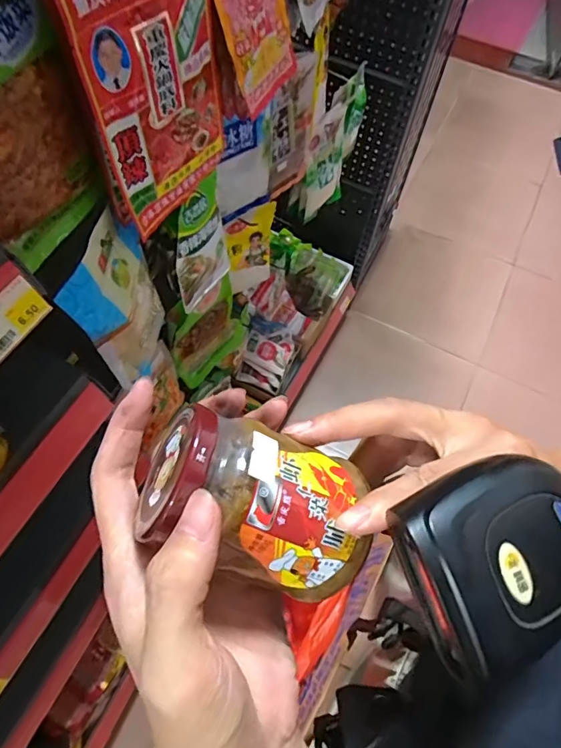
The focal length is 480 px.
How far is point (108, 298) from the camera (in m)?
0.503
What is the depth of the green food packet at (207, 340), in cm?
81.0
